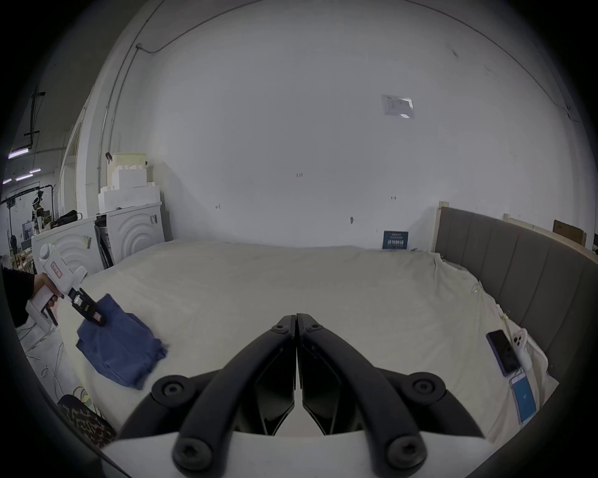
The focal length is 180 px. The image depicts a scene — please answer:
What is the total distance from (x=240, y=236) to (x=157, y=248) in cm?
65.5

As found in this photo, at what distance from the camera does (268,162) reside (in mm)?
1109

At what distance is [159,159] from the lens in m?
1.27

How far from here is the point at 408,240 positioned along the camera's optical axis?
3.473 ft

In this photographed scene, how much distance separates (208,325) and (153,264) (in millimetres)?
671

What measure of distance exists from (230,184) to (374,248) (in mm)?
1112

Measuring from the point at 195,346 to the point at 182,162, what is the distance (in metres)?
1.50

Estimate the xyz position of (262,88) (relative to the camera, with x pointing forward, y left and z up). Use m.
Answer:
(0.957, 0.266, 1.099)

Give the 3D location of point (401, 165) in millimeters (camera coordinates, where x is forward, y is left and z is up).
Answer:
(947, -654, 472)

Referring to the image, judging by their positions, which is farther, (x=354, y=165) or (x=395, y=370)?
(x=354, y=165)

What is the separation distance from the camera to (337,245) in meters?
1.16

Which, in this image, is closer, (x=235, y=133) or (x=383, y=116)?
(x=383, y=116)

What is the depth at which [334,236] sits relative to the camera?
115.2cm

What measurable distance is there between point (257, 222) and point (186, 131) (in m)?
1.08

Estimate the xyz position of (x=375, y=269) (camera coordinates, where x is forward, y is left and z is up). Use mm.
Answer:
(770, -353, -139)

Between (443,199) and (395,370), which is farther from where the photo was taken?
(443,199)

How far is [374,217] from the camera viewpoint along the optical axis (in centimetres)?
107.3

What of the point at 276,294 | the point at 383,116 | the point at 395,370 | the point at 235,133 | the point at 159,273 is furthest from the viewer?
the point at 235,133

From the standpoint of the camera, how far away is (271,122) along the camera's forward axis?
1026 mm

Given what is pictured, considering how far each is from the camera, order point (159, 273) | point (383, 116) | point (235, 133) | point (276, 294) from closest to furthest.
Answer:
point (276, 294) < point (159, 273) < point (383, 116) < point (235, 133)

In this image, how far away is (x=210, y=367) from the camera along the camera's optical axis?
0.965ft

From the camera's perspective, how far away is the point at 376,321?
44.3cm

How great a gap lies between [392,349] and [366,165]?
1003 mm
